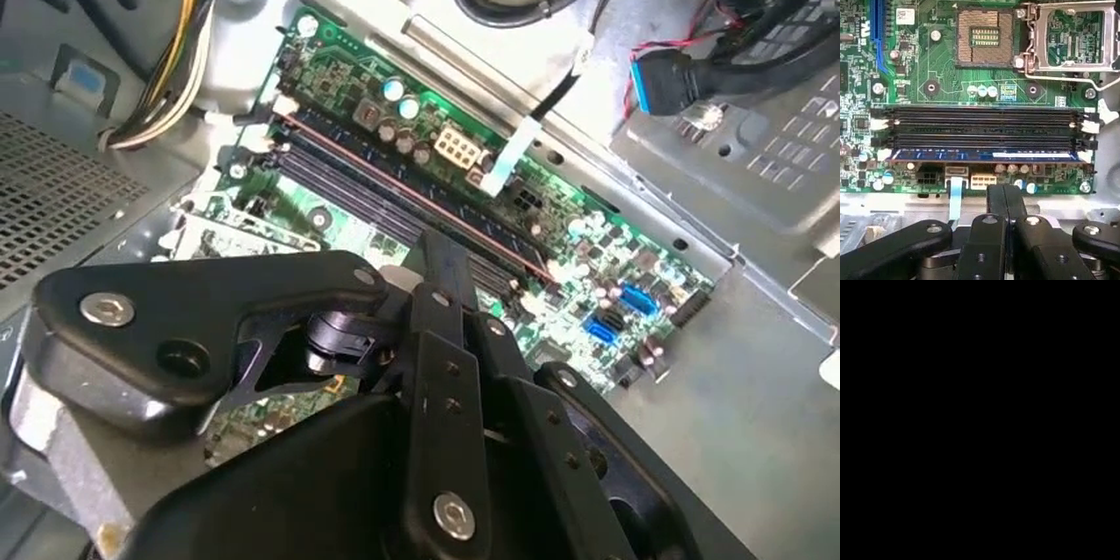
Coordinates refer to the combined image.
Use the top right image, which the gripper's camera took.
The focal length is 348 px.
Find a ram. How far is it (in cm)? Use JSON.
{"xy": [987, 152], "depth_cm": 24.9}
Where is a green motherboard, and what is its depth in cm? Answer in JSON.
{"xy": [935, 75], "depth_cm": 25.5}
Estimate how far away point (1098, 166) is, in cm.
27.6
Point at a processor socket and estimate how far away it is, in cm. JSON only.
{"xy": [983, 36], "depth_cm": 25.2}
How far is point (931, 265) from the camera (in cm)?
10.5
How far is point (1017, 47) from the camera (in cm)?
25.3
